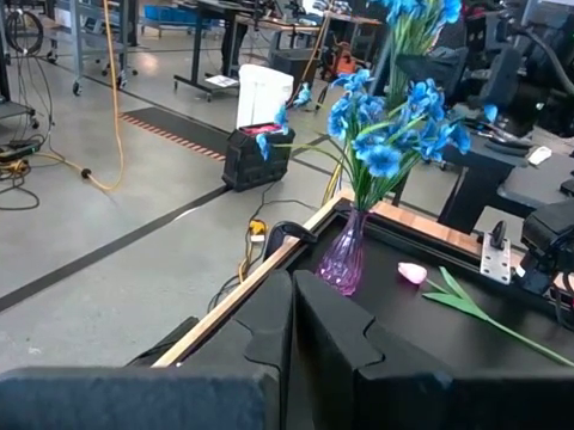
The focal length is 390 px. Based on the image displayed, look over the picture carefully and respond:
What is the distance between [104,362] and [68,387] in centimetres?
152.8

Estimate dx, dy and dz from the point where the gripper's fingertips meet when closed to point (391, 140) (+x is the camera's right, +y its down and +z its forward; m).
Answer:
(0.115, -0.105, 0.338)

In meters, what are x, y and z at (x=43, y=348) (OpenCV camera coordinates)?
(-0.875, 0.480, 1.317)

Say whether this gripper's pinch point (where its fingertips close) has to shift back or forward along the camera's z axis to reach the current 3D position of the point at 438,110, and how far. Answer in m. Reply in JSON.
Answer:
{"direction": "forward", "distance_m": 0.330}

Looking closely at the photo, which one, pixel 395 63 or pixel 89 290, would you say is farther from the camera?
pixel 89 290

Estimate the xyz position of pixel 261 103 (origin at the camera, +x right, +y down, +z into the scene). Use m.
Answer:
(-0.210, -0.888, 3.078)

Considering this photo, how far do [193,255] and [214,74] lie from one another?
3459 mm

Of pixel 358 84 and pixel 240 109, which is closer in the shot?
pixel 358 84

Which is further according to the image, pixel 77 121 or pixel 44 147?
pixel 77 121

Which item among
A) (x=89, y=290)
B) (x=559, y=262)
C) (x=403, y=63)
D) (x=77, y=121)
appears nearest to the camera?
(x=403, y=63)

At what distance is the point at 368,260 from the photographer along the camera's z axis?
0.70 m

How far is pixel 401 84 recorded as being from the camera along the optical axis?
19.03 inches

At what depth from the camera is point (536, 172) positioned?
1.17 m

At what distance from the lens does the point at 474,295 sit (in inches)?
26.83

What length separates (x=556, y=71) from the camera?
1.601 ft

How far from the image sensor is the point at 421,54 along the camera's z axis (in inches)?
18.77

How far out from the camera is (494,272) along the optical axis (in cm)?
72.8

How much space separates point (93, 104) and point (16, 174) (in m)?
1.50

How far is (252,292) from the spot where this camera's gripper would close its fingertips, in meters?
0.46

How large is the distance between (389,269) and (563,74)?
370 millimetres

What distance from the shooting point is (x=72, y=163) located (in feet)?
8.26

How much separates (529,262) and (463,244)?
130 millimetres

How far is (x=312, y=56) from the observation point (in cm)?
461.4

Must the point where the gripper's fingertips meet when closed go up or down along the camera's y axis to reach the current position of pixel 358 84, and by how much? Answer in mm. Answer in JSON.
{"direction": "up", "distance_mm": 182}

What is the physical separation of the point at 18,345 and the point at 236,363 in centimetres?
163.1

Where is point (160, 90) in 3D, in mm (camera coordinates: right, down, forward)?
(-1416, -1400, 4246)

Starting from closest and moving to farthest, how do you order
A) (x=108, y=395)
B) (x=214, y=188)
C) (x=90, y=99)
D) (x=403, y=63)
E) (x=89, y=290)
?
(x=108, y=395)
(x=403, y=63)
(x=89, y=290)
(x=214, y=188)
(x=90, y=99)
